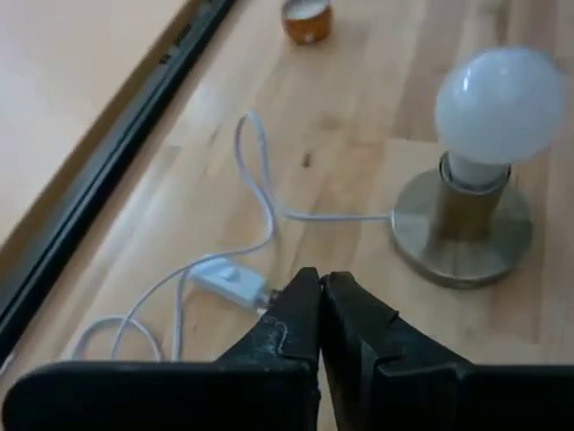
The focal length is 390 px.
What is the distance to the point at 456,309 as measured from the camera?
0.884 ft

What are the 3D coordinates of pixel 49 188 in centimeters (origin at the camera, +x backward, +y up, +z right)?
(-48.9, 3.4, -30.2)

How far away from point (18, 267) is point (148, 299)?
242 mm

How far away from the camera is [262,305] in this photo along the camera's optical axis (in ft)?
0.974

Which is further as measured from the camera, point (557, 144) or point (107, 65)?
point (107, 65)

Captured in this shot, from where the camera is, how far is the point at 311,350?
0.063 meters

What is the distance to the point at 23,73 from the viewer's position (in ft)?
2.181

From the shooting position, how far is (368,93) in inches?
15.78

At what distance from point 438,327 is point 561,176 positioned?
15.8cm

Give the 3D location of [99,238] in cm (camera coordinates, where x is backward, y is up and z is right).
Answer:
(-38.8, -2.4, -18.8)

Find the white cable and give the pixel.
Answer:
(269, 216)

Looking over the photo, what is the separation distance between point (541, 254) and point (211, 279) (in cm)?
24.3

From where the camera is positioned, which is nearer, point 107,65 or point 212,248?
point 212,248

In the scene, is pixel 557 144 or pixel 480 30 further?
pixel 480 30

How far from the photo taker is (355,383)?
0.069m

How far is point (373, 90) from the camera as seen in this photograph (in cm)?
40.1

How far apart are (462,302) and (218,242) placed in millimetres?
205

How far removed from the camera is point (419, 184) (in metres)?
0.327
